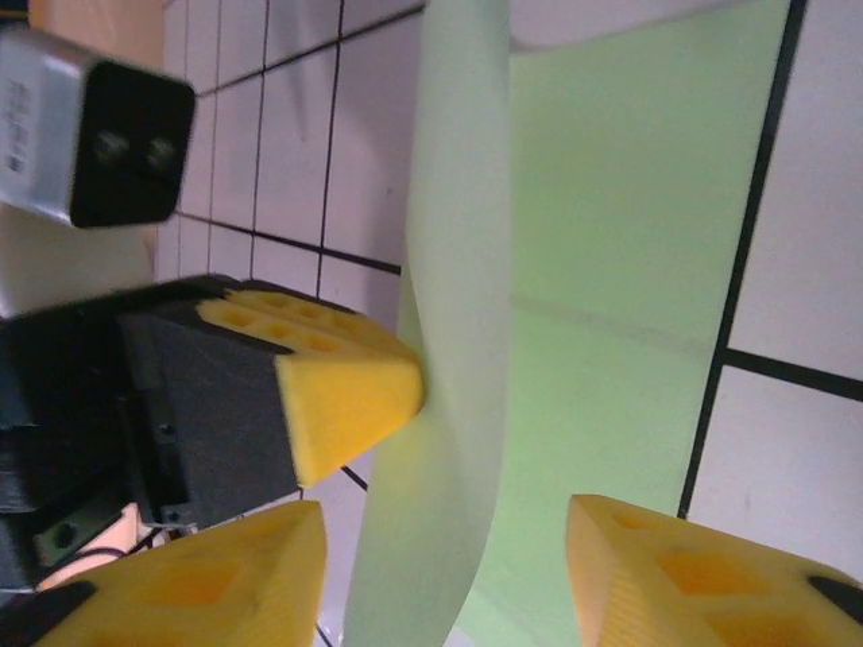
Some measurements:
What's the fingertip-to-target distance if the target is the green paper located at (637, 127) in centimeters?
11 cm.

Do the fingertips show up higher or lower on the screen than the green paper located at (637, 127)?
Lower.

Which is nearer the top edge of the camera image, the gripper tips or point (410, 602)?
The gripper tips.

